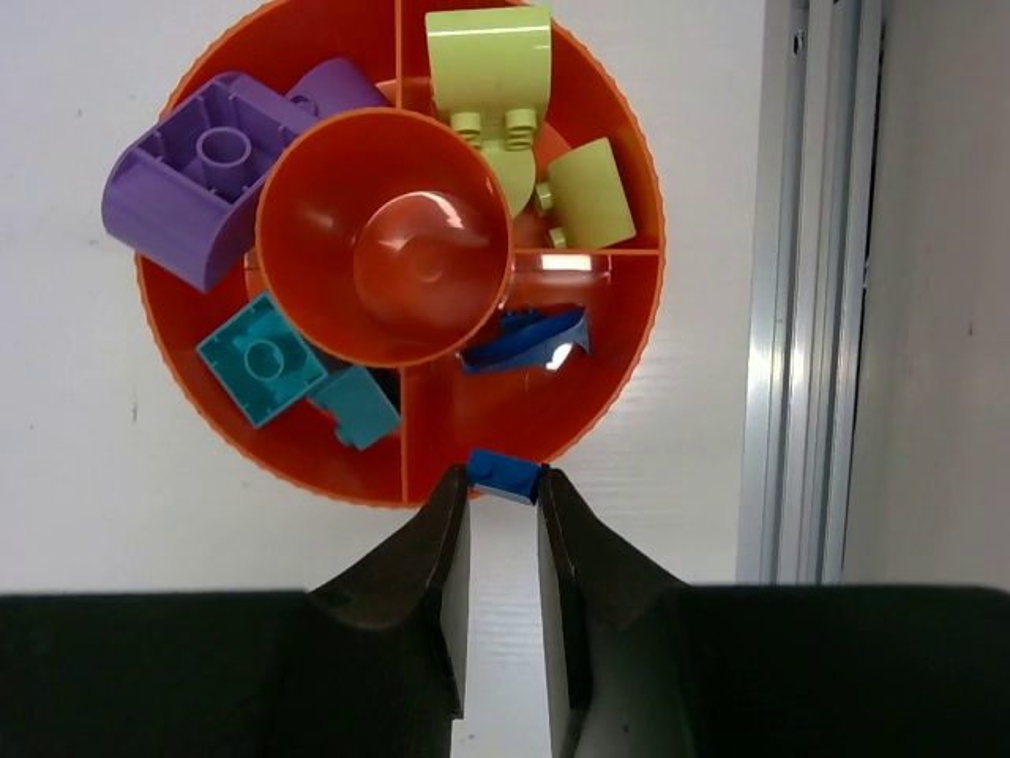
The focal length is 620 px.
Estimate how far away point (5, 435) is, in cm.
27.0
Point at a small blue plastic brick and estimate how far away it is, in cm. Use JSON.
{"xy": [510, 477], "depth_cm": 13.6}
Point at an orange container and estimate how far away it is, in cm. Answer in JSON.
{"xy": [366, 300], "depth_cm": 21.6}
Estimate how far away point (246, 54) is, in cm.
17.3
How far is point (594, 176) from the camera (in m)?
0.192
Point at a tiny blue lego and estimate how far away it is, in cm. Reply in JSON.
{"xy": [352, 395], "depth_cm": 21.1}
